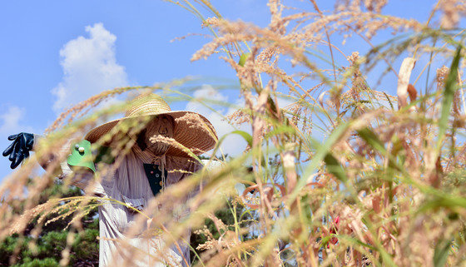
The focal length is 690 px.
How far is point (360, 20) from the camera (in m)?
1.00
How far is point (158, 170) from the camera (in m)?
2.31
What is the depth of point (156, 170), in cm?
230.3
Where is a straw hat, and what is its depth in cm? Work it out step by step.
Position in the image: (183, 128)
Edges: (91, 130), (216, 136)
Size in pixels = √((216 - 91)² + (136 - 130)²) = 125 px
Physical size ≈ 40.0 cm
Depth = focal length × physical size / size in pixels = 690 × 40.0 / 125 = 220.8 cm
